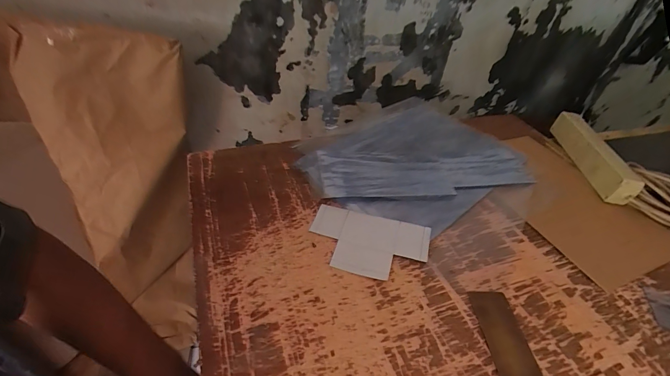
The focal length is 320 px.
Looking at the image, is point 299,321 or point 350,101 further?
point 350,101

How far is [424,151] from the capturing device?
617mm

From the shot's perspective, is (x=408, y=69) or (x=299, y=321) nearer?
(x=299, y=321)

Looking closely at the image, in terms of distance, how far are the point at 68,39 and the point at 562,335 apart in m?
0.97

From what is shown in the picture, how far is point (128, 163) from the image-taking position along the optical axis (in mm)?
868

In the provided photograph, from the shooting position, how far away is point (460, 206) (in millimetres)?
532

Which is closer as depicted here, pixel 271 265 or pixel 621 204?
pixel 271 265

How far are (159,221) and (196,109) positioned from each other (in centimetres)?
38.3

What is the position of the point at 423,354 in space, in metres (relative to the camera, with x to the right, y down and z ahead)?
(0.097, 0.182, 0.351)

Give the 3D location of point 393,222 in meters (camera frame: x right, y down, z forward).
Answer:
(0.089, 0.052, 0.482)

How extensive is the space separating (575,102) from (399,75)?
0.91m

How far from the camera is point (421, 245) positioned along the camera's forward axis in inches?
17.64

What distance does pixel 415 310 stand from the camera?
390 millimetres

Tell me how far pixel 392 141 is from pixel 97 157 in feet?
2.36

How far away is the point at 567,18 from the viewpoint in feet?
3.61

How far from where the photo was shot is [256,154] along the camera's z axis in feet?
1.95

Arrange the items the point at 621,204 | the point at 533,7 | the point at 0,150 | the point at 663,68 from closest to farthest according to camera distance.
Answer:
1. the point at 621,204
2. the point at 0,150
3. the point at 533,7
4. the point at 663,68

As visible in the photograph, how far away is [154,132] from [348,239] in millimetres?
671

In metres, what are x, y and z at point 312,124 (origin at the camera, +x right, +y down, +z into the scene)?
(-0.075, -0.210, 1.064)

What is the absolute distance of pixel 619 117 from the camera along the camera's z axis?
63.75 inches

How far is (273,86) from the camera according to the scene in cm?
95.1

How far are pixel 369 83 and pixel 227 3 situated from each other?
45.3 centimetres

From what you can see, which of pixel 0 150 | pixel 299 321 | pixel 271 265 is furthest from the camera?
pixel 0 150
